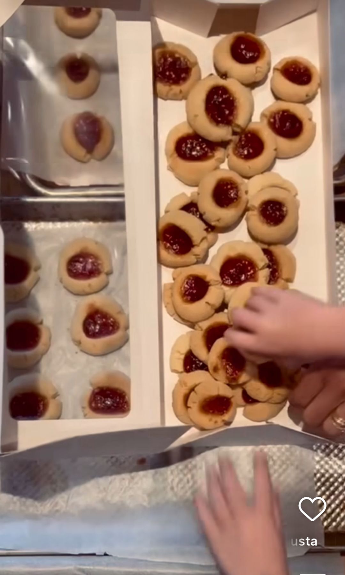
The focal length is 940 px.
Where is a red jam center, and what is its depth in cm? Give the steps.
Pixel: (88, 130)
Opposite edges: (85, 111), (91, 153)
Span in the image = sqrt((91 - 85)**2 + (153 - 111)**2) = 42 px
Actual span ~ 3.3 cm
Depth = focal length * actual span / span in the image = 940 * 3.3 / 42 = 73.9 cm
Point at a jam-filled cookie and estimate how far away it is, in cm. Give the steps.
Pixel: (219, 107)
Opposite edges: (187, 117), (252, 98)
Span in the image = sqrt((252 - 187)**2 + (117 - 98)**2) = 68 px
Actual span ~ 5.3 cm
Depth = focal length * actual span / span in the image = 940 * 5.3 / 68 = 73.3 cm
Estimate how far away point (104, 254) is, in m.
0.74
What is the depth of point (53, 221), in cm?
74.8
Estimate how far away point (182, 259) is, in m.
0.71
